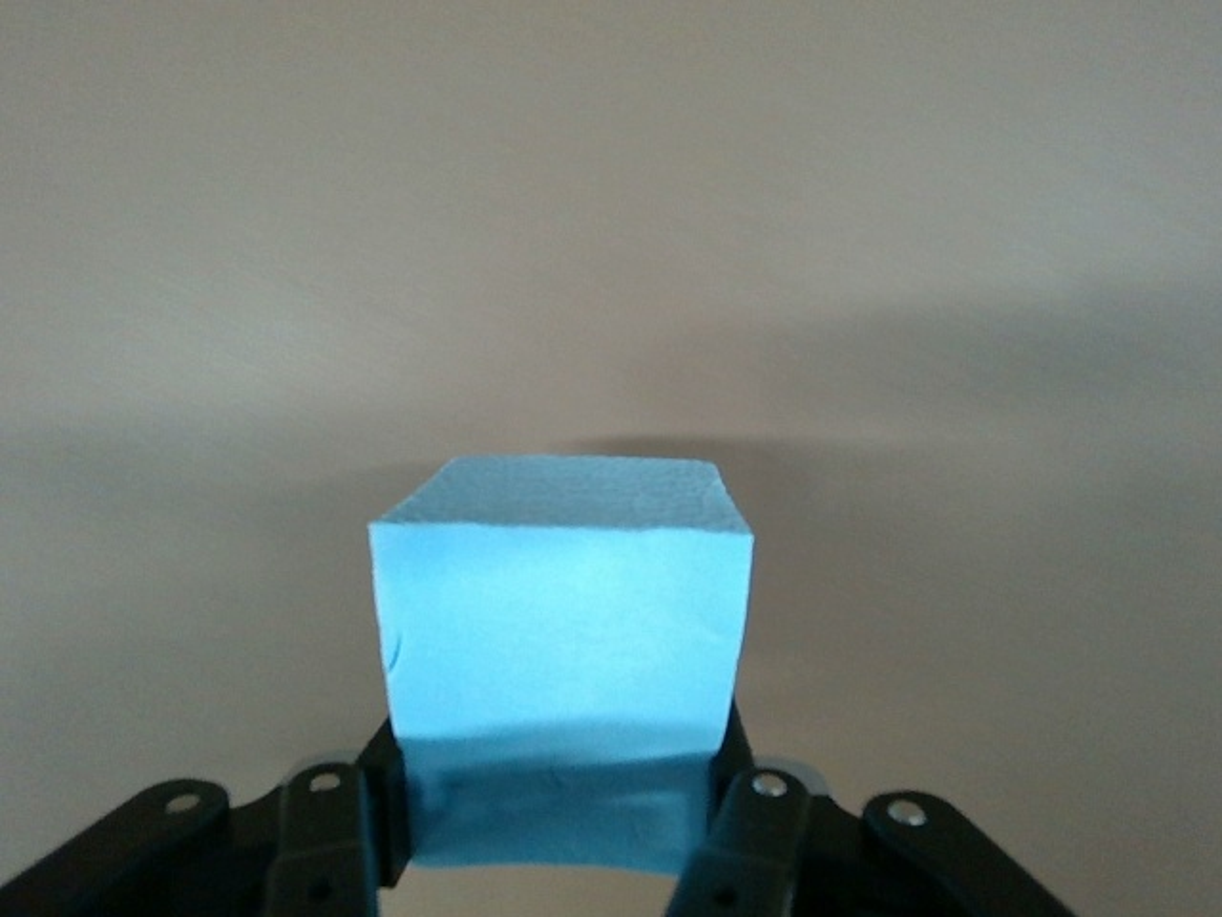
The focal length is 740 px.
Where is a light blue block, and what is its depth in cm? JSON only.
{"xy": [562, 593], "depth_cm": 11.8}
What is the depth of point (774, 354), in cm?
21.0
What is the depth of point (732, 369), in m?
0.211
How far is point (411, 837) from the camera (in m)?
0.132
